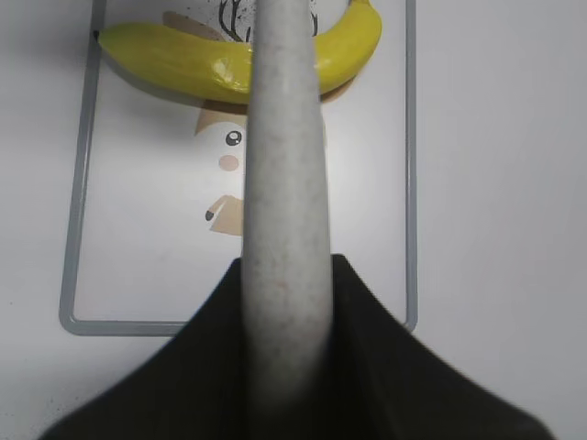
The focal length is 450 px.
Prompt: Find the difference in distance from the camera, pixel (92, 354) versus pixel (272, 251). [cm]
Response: Approximately 19.1 cm

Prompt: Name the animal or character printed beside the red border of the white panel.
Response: The white panel's border is grey, not red, and the printed cartoon is too covered up to name for certain.

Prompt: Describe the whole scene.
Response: A yellow banana lies across a white panel with a grey rounded border and a partly hidden cartoon print, on a pale surface. A blurry, long grey object runs down the middle of the view, covering part of the banana and the print. Dark, out-of-focus shapes that look like parts of the gripper are at the bottom.

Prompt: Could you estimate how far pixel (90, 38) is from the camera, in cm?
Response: Approximately 29.5 cm

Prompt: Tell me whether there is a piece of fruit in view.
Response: Yes, there is.

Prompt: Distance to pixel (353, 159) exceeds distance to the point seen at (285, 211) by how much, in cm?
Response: Approximately 22.3 cm

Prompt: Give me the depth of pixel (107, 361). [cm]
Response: Approximately 27.9 cm

